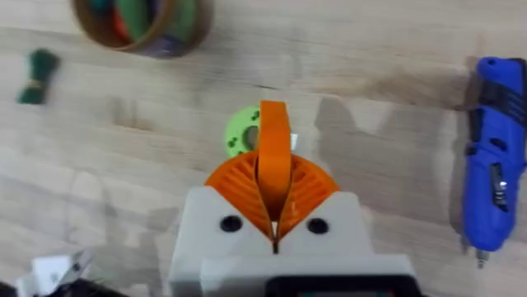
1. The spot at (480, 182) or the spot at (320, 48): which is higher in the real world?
The spot at (480, 182) is higher.
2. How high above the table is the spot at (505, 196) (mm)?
It's 44mm up.
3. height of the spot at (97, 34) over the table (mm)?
It's 90mm up.
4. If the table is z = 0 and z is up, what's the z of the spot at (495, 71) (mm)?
It's 32mm up.
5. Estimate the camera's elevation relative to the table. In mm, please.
It's 402mm up.
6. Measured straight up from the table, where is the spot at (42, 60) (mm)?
It's 18mm up.
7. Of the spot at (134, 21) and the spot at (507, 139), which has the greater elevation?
It's the spot at (134, 21).
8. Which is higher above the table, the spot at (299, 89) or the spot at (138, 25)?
The spot at (138, 25) is higher.
